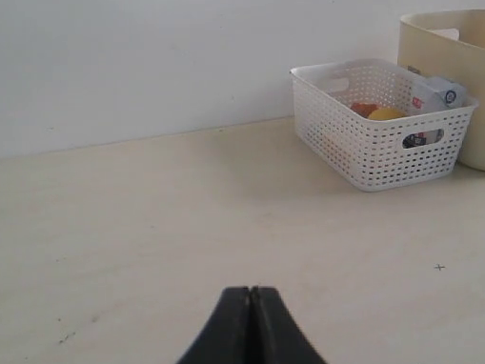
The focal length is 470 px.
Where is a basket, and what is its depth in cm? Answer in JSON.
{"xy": [363, 150], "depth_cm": 52.0}
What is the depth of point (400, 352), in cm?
34.6
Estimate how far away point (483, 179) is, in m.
0.563
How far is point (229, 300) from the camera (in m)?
0.106
